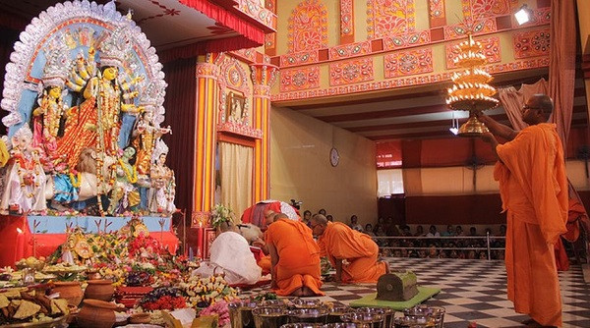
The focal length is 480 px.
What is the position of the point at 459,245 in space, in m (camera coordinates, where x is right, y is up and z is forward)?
(4.10, -2.02, 11.98)

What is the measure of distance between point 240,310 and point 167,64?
812 cm

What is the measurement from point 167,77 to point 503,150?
272 inches

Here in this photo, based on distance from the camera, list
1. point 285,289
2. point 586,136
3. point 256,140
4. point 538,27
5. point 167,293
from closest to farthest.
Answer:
point 167,293
point 285,289
point 538,27
point 256,140
point 586,136

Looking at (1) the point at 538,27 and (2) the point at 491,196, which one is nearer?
(1) the point at 538,27

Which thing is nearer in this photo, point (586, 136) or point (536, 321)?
point (536, 321)

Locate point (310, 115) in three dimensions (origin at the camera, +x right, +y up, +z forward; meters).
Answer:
(0.39, 1.26, 12.46)

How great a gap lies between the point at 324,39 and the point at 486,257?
6075 mm

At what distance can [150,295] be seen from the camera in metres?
3.63

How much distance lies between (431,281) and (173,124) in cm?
521

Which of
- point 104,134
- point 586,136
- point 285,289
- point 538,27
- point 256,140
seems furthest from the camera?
point 586,136

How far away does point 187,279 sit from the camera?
445cm

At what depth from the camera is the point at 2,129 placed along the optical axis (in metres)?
6.55

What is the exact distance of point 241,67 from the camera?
10.1 metres

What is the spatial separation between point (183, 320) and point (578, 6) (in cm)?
716

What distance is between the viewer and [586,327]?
147 inches

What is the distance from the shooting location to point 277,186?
1105cm

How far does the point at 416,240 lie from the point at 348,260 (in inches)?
255

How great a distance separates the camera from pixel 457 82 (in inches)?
280

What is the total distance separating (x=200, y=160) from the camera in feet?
28.2

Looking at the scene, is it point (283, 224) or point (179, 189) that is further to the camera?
point (179, 189)

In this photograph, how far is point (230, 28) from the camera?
317 inches

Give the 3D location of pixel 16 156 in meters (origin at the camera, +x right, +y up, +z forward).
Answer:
(-3.06, 0.08, 5.29)
